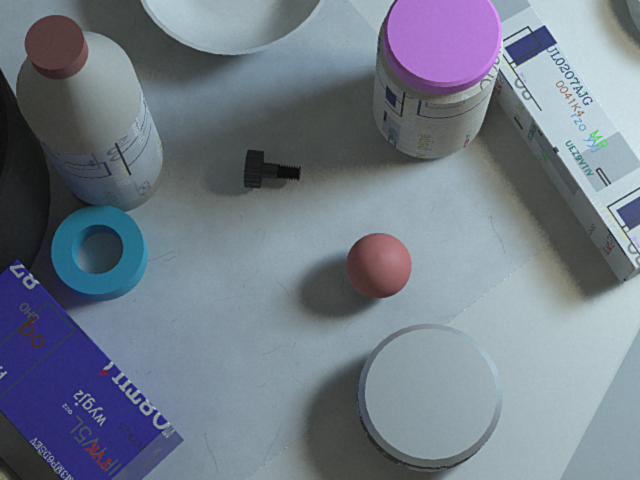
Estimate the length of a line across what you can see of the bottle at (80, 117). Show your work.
Real size ≈ 6.5 cm
Edges: (40, 143), (138, 82)
Size in the image = √((138 − 40)² + (143 − 82)²) = 115 px
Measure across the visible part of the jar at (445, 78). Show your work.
Real size ≈ 7.1 cm
Edges: (375, 73), (494, 82)
Size in the image = √((494 − 375)² + (82 − 73)²) = 119 px
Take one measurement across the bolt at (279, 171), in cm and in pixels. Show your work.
Real size ≈ 3.5 cm
Edges: (244, 168), (299, 173)
Size in the image = √((299 − 244)² + (173 − 168)²) = 55 px
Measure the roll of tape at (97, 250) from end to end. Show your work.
Real size ≈ 6.0 cm
Edges: (77, 210), (120, 296)
Size in the image = √((120 − 77)² + (296 − 210)²) = 96 px
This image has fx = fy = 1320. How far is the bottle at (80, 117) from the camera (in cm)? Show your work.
Distance from the camera = focal length × real size / size in the image = 1320 × 6.5 / 115 = 74.6 cm
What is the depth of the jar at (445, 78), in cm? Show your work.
Distance from the camera = focal length × real size / size in the image = 1320 × 7.1 / 119 = 78.8 cm
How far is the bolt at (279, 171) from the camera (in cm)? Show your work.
Distance from the camera = focal length × real size / size in the image = 1320 × 3.5 / 55 = 84.0 cm
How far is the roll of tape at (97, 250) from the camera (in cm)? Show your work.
Distance from the camera = focal length × real size / size in the image = 1320 × 6.0 / 96 = 82.5 cm
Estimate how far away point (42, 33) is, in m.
0.67
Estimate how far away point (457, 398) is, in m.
0.77
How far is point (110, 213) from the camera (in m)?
0.82
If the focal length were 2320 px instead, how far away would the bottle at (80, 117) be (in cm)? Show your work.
Distance from the camera = focal length × real size / size in the image = 2320 × 6.5 / 115 = 131.1 cm
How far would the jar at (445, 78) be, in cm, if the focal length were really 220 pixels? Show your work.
Distance from the camera = focal length × real size / size in the image = 220 × 7.1 / 119 = 13.1 cm
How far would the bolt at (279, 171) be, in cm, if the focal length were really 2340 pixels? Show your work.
Distance from the camera = focal length × real size / size in the image = 2340 × 3.5 / 55 = 148.9 cm
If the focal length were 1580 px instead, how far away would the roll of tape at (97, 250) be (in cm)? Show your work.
Distance from the camera = focal length × real size / size in the image = 1580 × 6.0 / 96 = 98.8 cm
